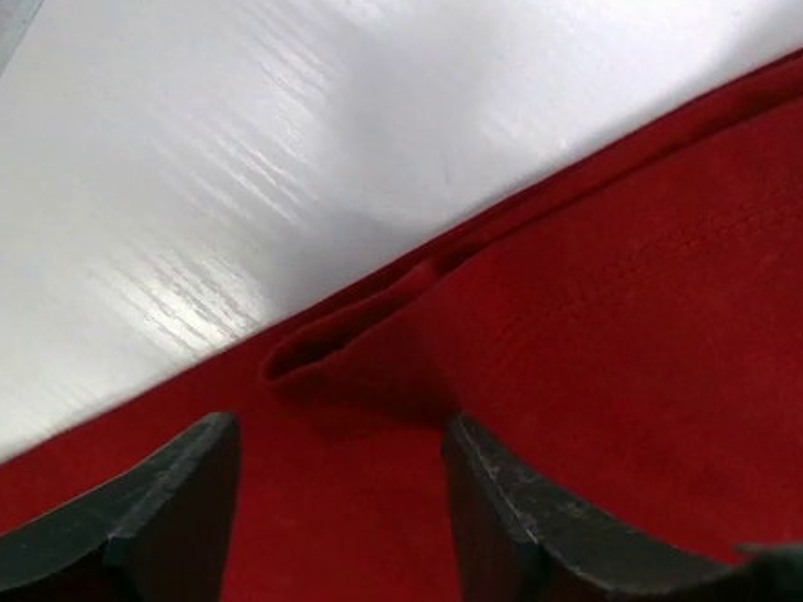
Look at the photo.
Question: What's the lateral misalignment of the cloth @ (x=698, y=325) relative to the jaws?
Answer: 7.7 cm right

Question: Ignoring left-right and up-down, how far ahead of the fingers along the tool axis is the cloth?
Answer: 1.9 cm

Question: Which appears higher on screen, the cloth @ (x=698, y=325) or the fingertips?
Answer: the cloth @ (x=698, y=325)

